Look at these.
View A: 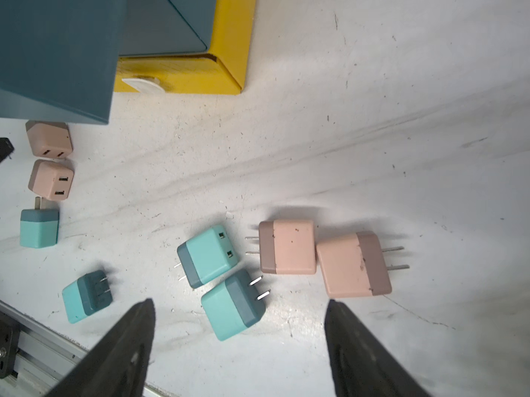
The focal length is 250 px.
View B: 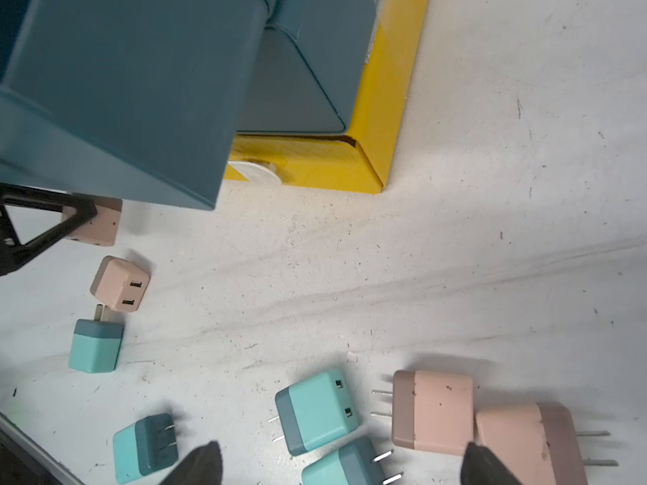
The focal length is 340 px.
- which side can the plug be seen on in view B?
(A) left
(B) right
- A
